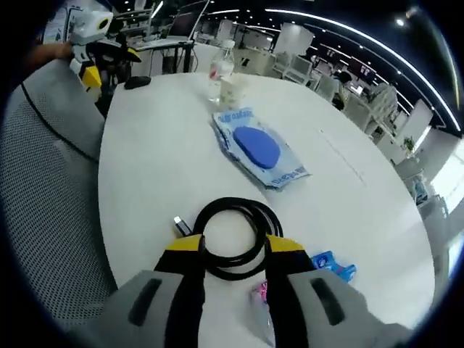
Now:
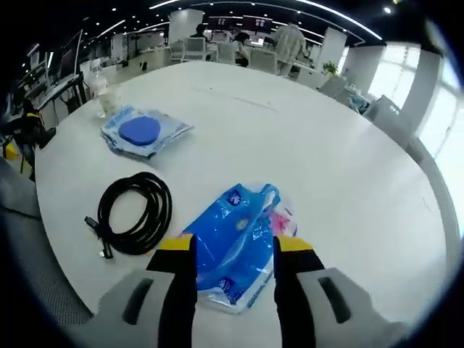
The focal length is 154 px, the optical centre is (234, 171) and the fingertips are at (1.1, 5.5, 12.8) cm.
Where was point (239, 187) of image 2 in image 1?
[329, 254]
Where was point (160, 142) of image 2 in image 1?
[281, 176]
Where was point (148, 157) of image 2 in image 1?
[267, 187]
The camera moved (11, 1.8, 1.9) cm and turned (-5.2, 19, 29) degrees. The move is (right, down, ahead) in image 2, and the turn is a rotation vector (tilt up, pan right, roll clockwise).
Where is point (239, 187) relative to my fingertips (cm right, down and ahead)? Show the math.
Match in image 1: (329, 254)
Lens distortion: too large to triangulate
Depth by eye ≈ 19.4 cm
Right of the camera = (x - centre x) × depth / focal length = (239 - 234) × 19.4 / 154 = 0.6 cm
Down from the camera = (y - centre y) × depth / focal length = (187 - 171) × 19.4 / 154 = 2.0 cm
Offset = (right, down, depth) - fingertips = (0.6, 2.0, 19.4) - (1.1, 5.5, 12.8) = (-0.5, -3.5, 6.6) cm
Between the fingers? no
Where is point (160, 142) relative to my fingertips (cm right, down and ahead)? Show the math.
Match in image 1: (281, 176)
Lens distortion: too large to triangulate
Depth by eye ≈ 22.6 cm
Right of the camera ≈ -12.1 cm
Down from the camera ≈ -4.7 cm
Offset = (right, down, depth) - fingertips = (-12.1, -4.7, 22.6) - (1.1, 5.5, 12.8) = (-13.2, -10.2, 9.8) cm
Between the fingers? no
